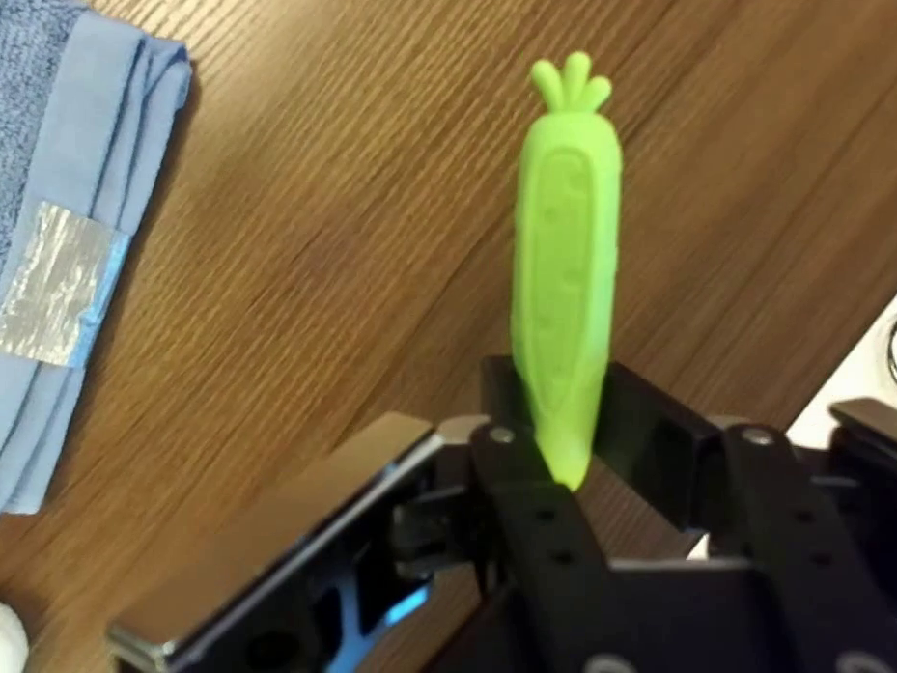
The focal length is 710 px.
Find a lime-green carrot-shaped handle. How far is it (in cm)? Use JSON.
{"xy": [567, 258], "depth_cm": 14.5}
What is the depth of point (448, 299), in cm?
26.5
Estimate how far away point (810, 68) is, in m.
0.278
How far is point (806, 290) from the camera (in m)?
0.294
